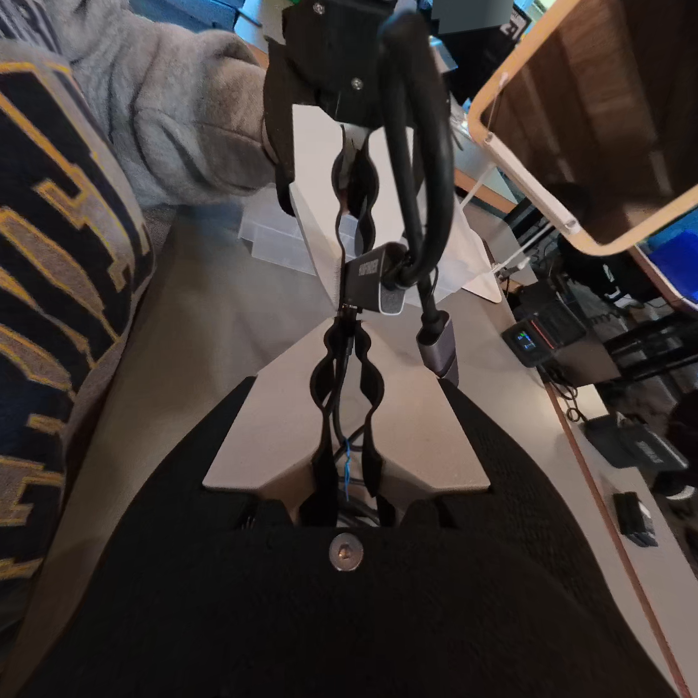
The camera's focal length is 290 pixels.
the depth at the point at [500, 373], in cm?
Close to 46 cm.
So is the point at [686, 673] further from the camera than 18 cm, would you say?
Yes.
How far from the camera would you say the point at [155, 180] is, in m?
I'd say 0.27 m.
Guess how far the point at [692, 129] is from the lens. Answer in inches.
Roughly 15 in.
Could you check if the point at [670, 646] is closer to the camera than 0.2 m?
No.
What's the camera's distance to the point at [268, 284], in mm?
Somewhere near 333 mm.
